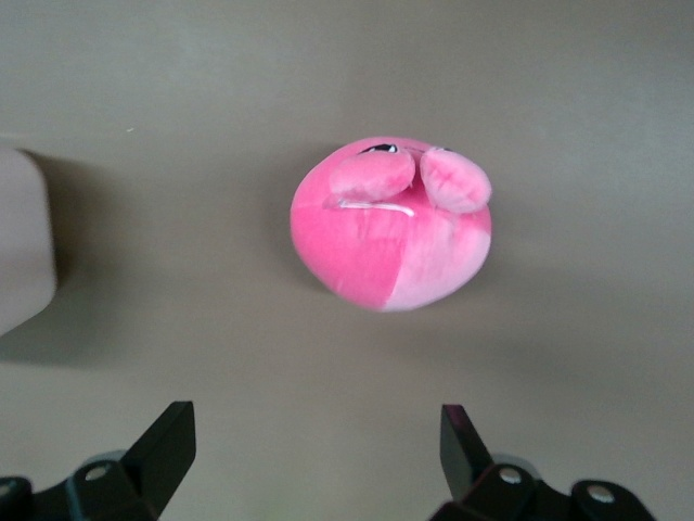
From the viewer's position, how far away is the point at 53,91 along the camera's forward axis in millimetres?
438

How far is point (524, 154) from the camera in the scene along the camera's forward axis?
437mm

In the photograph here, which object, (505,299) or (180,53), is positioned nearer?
(180,53)

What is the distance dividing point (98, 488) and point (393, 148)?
0.269 m

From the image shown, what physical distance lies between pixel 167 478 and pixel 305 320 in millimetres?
366

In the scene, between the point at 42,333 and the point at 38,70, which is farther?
the point at 42,333

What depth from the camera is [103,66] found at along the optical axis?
1.410 feet

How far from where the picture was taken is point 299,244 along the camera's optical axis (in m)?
0.397

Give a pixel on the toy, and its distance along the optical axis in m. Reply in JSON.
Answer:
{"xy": [390, 223], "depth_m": 0.334}

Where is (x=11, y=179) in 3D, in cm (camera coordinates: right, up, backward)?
(-32.8, 8.0, -40.3)

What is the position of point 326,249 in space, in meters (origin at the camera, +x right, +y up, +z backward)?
(-0.020, 0.012, -0.371)

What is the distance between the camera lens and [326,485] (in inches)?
21.88

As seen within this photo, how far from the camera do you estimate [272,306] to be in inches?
19.37

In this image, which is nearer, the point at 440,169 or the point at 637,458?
the point at 440,169

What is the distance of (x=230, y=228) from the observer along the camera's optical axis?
47.0 cm

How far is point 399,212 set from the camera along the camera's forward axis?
12.94 inches

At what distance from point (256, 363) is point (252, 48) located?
35.1cm

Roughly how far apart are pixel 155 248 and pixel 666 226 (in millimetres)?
567
